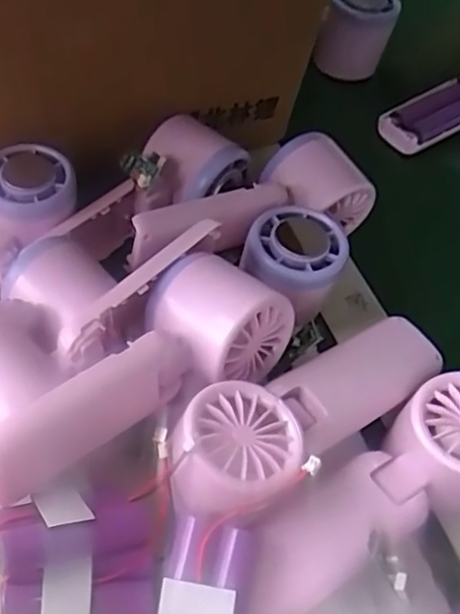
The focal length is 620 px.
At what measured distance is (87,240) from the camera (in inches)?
14.54

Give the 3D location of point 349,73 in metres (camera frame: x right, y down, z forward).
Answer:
(0.093, -0.191, 0.583)

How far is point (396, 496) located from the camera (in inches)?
11.87

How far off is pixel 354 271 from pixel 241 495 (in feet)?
0.659

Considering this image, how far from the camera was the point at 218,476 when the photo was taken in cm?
25.3

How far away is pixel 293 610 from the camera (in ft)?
0.887

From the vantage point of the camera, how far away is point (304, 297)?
36.4cm

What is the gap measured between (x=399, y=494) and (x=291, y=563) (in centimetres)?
6.1

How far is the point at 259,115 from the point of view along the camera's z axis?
18.53 inches

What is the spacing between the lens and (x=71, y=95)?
387mm

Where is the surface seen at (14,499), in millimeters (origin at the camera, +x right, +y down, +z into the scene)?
(-94, 84, 249)

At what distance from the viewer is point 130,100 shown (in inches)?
16.25

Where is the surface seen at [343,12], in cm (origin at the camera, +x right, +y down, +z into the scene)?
(8.2, -22.8, 55.3)

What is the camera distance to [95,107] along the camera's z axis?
405 millimetres
